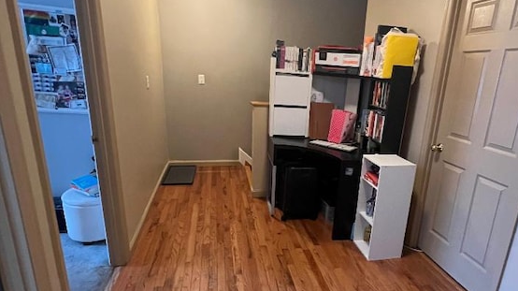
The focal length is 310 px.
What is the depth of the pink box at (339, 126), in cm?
291.4
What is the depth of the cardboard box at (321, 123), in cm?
315.6
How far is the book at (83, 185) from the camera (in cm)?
232.6
